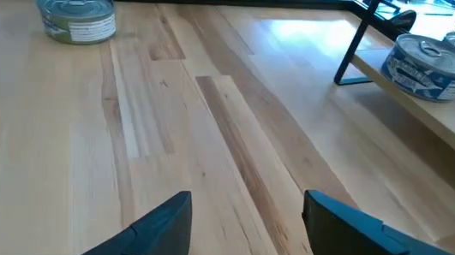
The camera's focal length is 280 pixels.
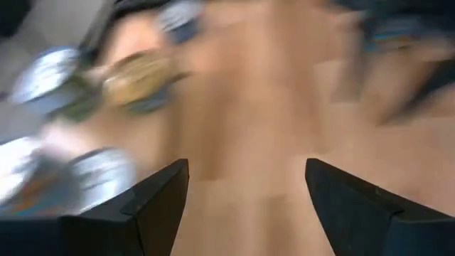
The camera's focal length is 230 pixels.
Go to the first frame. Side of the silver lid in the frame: right.
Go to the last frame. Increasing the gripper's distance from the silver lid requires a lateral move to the right.
